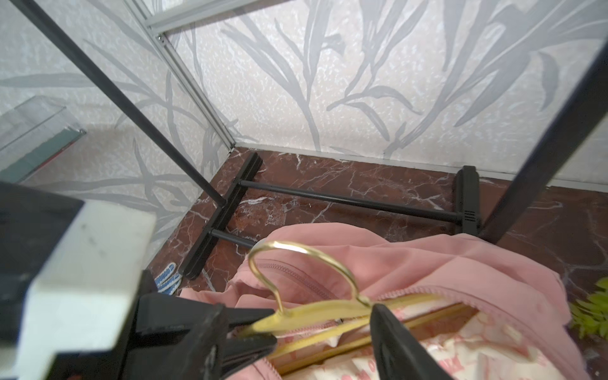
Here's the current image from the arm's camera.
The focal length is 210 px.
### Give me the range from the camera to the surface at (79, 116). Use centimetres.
roughly 50.6 cm

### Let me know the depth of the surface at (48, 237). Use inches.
roughly 2.1 in

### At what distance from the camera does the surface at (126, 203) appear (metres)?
roughly 0.617 m

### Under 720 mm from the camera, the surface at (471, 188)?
yes

